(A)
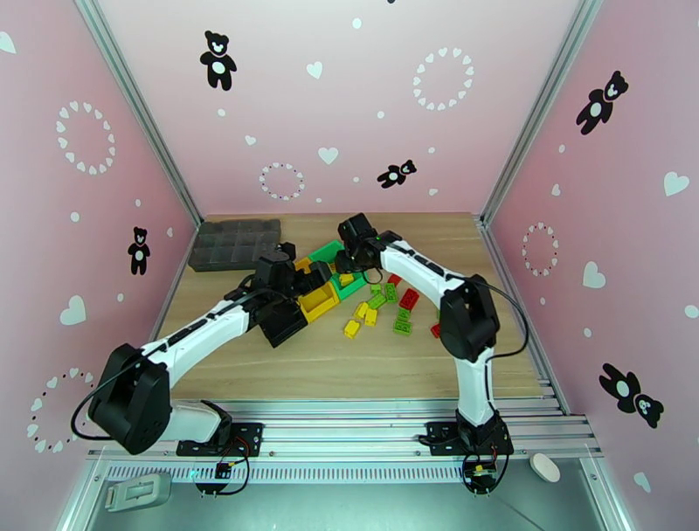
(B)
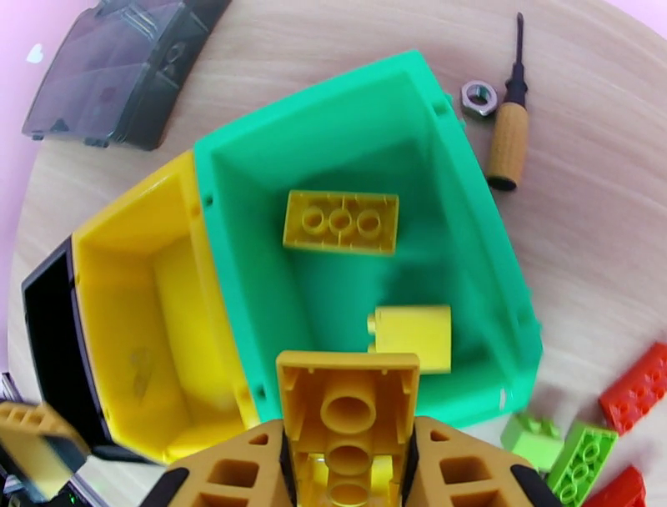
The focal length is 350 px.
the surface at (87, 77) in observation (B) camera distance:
9.3 inches
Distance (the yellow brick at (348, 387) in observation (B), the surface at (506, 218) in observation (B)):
6.5 inches
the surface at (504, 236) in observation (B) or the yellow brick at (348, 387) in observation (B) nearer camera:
the yellow brick at (348, 387) in observation (B)
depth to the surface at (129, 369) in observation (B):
7.6 inches
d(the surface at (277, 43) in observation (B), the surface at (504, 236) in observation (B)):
9.4 inches
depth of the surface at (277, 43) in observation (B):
9.6 inches
